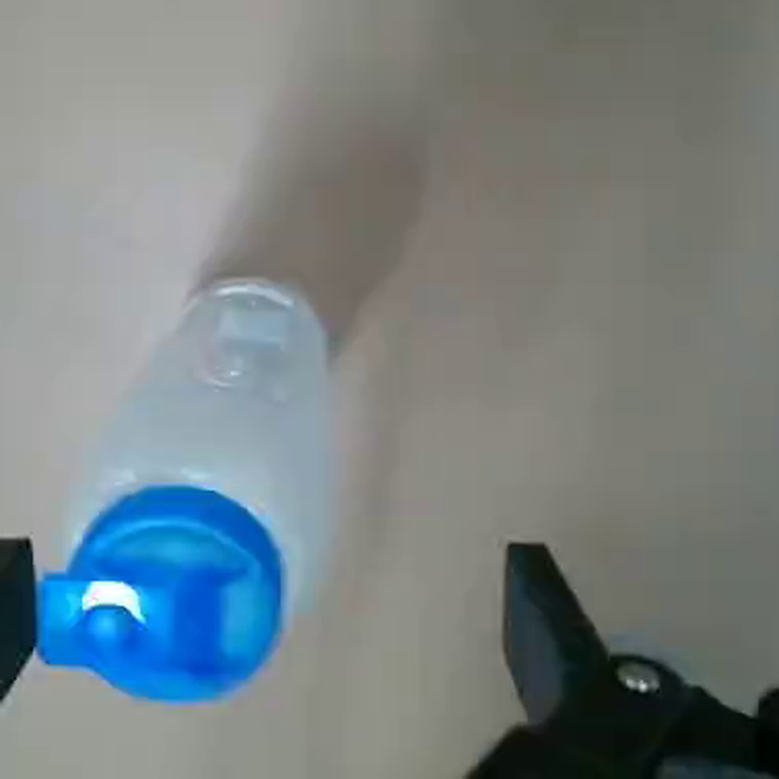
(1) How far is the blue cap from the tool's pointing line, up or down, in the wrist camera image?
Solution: Down 1.6 inches
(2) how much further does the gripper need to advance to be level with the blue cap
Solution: About 2.1 inches
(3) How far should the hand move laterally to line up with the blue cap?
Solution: Left 1.3 inches
